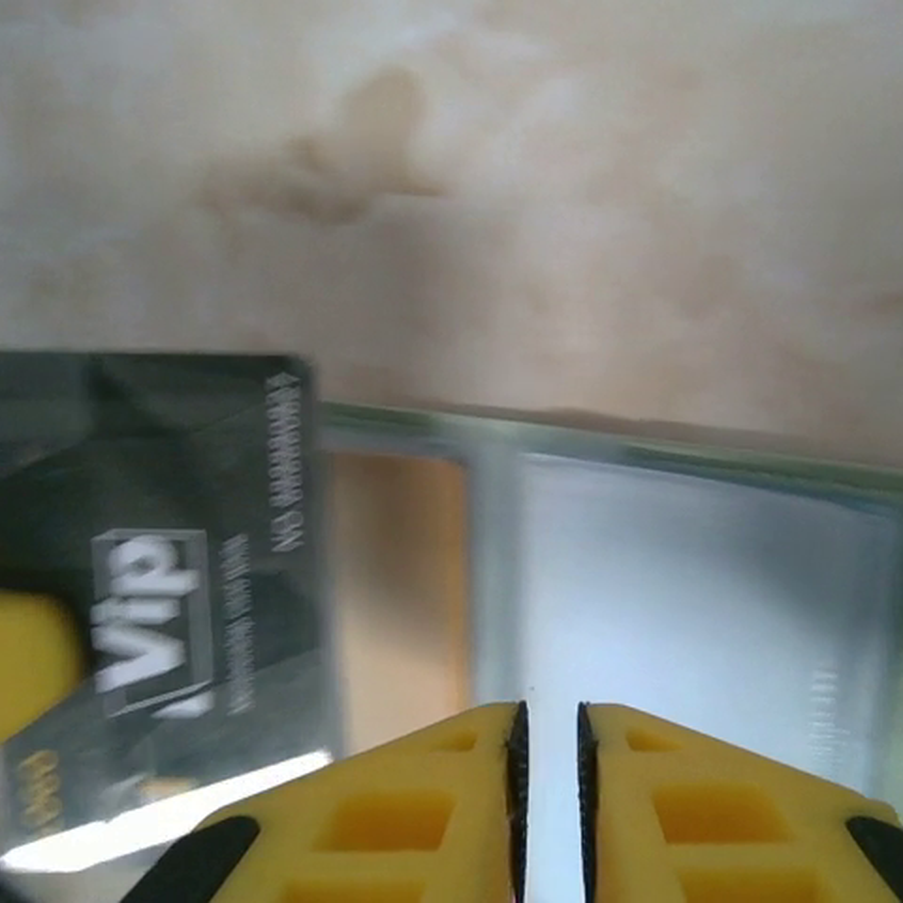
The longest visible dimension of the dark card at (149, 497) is 7 cm.
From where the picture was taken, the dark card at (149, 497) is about 11 cm away.
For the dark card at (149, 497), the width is 4 cm.
